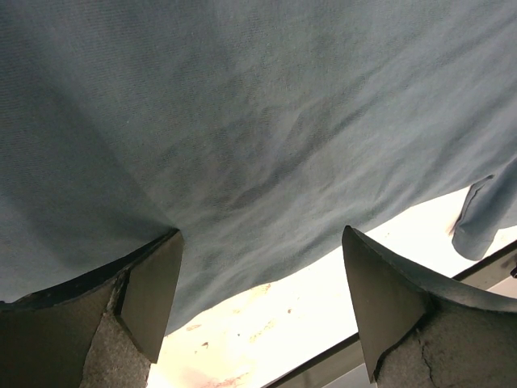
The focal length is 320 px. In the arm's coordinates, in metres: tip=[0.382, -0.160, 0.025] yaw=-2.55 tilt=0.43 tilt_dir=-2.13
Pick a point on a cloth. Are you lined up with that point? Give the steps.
Cloth: at (255, 127)
Where the gripper would land: (248, 214)
Error right in the image ≈ 0.005 m
Error up in the image ≈ 0.049 m
Image right, in the arm's axes = (cos(yaw), sin(yaw)) = (cos(-2.55), sin(-2.55)) = (-0.830, -0.558)
Image up, in the arm's axes = (-sin(yaw), cos(yaw)) = (0.558, -0.830)
Move = error right × image right + error up × image up = 0.005 × (-0.830, -0.558) + 0.049 × (0.558, -0.830) = (0.023, -0.043) m
Goal = tip + move = (0.382, -0.160) + (0.023, -0.043) = (0.405, -0.203) m
Length of the move = √(0.023² + (-0.043)²) = 0.049 m
Lined up (within 0.02 m)? 0.049 ≥ 0.02, so no
